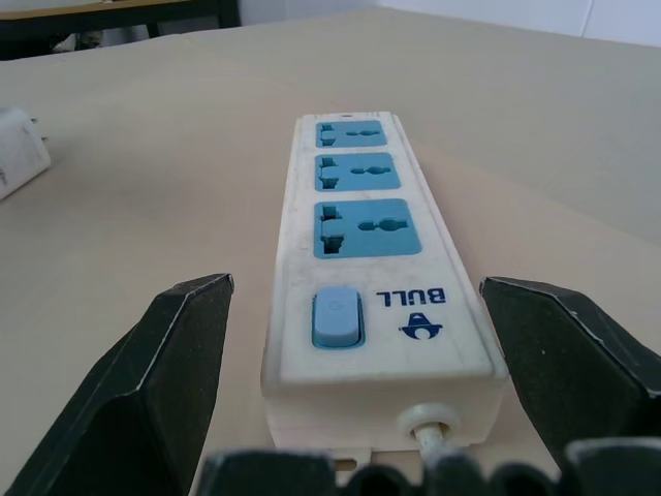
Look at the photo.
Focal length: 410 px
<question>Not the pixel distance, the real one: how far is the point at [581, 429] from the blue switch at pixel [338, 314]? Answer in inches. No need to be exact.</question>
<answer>2 inches</answer>
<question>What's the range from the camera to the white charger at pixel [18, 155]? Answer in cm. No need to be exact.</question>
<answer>25 centimeters</answer>
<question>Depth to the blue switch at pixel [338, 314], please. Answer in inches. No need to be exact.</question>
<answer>4 inches</answer>
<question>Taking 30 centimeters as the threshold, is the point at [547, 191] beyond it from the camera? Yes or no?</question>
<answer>No</answer>
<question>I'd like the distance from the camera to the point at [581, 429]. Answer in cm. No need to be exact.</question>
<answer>7 centimeters</answer>
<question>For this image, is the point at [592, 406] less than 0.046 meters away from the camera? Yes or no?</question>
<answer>No</answer>
